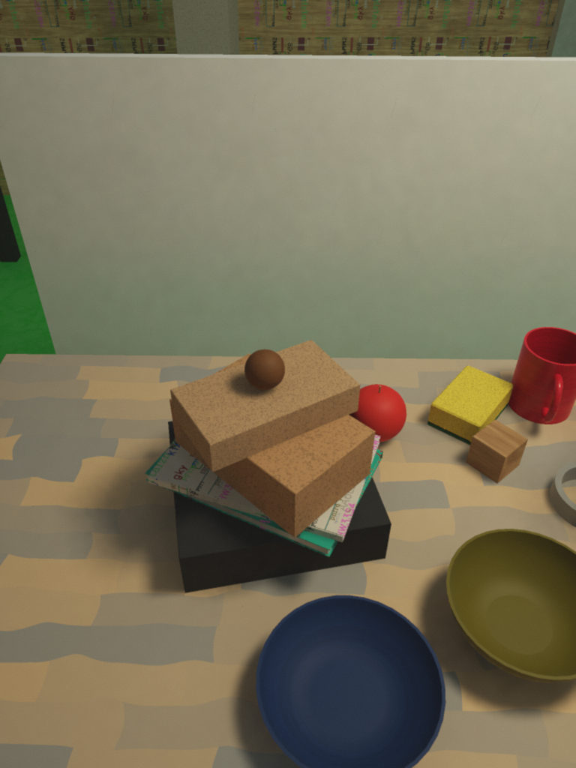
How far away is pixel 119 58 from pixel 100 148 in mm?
134

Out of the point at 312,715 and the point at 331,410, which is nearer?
the point at 312,715

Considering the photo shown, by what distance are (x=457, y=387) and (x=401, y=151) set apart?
1.233 feet

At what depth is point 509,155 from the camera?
95.5 centimetres

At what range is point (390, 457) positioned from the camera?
806mm

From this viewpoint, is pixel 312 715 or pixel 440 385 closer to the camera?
pixel 312 715

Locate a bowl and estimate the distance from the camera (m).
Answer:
[350,686], 0.576 m

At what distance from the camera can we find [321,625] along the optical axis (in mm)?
607

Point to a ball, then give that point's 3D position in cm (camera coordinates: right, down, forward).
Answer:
(265, 369), at (-2.2, -1.4, 59.4)

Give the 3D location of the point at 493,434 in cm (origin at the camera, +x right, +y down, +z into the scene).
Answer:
(25.3, 6.2, 77.1)

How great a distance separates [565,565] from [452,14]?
3035 mm

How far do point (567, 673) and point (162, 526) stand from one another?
1.431 feet

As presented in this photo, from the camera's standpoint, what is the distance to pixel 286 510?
59.1cm

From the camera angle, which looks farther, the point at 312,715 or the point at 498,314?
the point at 498,314

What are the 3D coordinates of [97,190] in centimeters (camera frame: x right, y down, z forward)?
(-30.3, -30.8, 99.9)

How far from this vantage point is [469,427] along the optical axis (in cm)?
80.7

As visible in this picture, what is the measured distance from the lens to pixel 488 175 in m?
0.976

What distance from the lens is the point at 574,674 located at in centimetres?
53.7

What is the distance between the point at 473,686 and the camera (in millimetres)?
580
